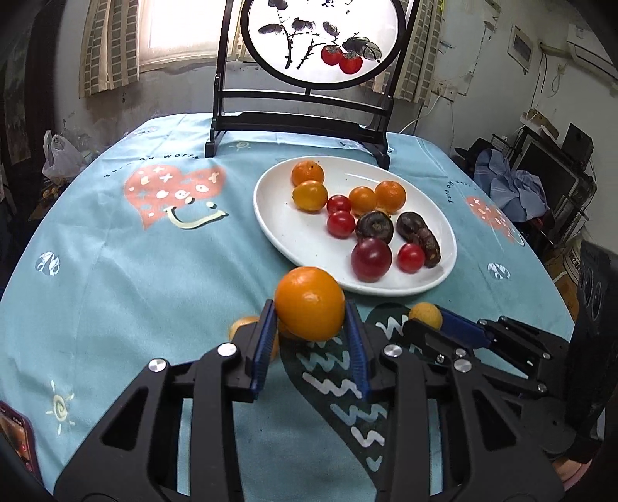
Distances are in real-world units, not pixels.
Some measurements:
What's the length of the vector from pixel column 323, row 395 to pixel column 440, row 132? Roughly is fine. 138 cm
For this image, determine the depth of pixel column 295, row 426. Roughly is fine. 13 cm
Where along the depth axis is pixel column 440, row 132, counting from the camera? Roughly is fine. 107 cm
